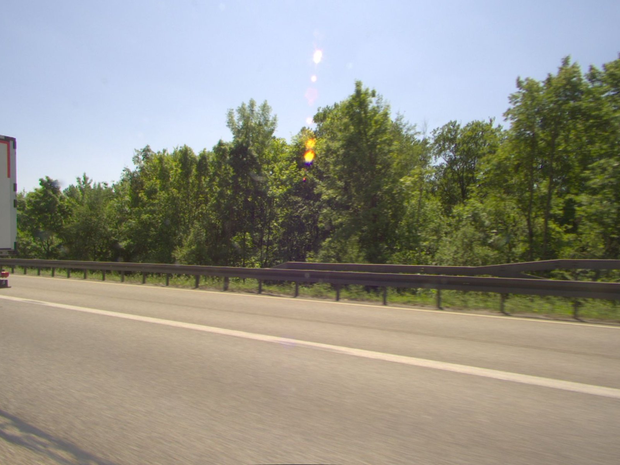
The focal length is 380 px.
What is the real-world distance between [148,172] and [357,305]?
2590 cm

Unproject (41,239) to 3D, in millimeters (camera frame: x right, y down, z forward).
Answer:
(-25747, 654, 35383)

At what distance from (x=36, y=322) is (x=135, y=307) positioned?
2038 mm

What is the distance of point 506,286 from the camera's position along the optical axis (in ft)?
27.1

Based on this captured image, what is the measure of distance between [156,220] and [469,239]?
1723 cm

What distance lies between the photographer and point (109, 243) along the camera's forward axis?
27.8m

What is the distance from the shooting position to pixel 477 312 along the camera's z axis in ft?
28.2

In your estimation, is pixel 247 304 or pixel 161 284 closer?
pixel 247 304

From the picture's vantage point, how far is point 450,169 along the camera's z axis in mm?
41797

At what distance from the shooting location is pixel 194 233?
22.3 metres

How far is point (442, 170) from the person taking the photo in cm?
4048

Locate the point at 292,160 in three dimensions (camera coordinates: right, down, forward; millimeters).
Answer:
(-1188, -4706, 25919)

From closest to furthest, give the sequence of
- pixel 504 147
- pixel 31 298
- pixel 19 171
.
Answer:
1. pixel 19 171
2. pixel 31 298
3. pixel 504 147

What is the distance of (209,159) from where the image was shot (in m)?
24.7

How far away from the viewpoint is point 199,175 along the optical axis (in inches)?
990

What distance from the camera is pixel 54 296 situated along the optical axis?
33.3 feet

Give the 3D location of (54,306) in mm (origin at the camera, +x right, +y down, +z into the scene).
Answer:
(-5934, 1655, 8551)

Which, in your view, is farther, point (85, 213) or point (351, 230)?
point (85, 213)

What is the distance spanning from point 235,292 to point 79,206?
22131mm

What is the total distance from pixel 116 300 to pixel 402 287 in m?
7.27

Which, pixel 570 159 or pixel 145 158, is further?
pixel 145 158

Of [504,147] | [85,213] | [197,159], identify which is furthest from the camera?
[85,213]

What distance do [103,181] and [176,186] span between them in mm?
6327
